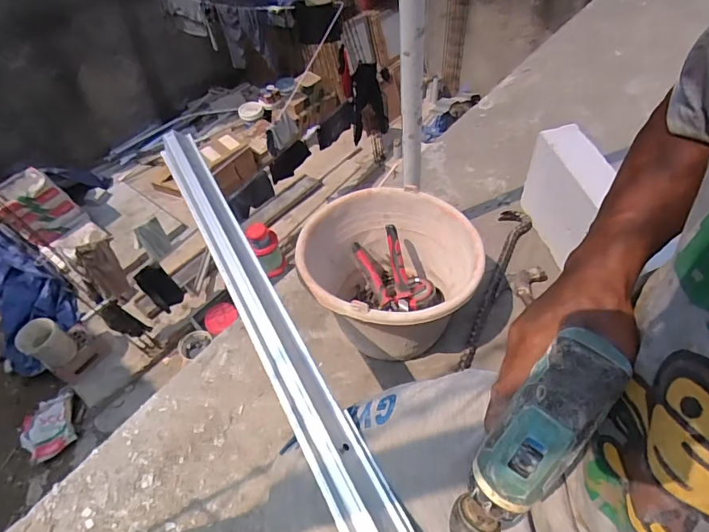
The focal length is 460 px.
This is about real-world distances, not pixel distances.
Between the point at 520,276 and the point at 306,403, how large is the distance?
1.826ft

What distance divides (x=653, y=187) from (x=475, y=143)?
848 millimetres

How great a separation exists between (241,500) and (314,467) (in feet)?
1.096

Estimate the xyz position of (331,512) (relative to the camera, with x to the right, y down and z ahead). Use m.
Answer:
(-0.020, 0.223, 0.422)

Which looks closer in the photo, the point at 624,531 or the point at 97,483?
the point at 624,531

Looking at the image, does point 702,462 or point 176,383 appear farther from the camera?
point 176,383

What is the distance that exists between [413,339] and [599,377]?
0.493 meters

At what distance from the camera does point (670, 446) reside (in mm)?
247

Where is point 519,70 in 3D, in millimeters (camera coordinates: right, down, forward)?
(481, -569, 1311)

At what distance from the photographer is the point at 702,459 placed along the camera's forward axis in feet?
0.759

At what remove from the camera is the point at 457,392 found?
0.469 m

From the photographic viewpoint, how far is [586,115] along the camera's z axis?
3.743ft

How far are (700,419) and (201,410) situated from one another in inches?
28.58

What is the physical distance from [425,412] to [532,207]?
633mm

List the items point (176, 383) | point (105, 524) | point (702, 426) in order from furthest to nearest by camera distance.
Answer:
1. point (176, 383)
2. point (105, 524)
3. point (702, 426)

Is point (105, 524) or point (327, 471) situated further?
point (105, 524)

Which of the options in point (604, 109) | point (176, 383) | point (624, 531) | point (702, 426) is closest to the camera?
point (702, 426)

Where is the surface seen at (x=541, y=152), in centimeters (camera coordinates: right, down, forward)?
(35.1, -21.2, 83.8)

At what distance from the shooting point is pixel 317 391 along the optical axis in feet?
1.529

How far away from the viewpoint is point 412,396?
0.474 m

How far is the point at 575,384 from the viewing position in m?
0.248

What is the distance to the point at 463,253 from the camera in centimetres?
73.8

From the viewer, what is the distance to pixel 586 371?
246mm
